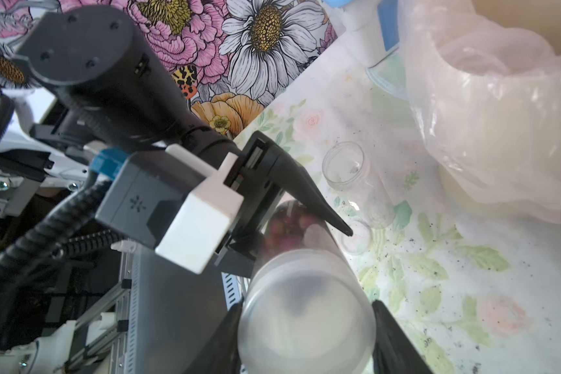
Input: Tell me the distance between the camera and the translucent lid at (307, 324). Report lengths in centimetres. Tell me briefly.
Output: It's roughly 7.7 cm from the lens.
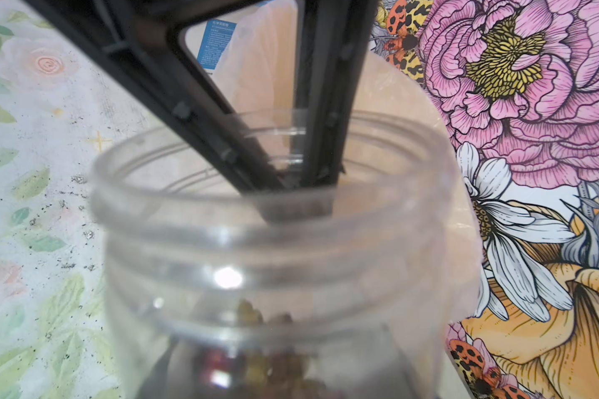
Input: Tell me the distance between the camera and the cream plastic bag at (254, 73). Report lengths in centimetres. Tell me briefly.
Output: It's roughly 18.4 cm from the lens.
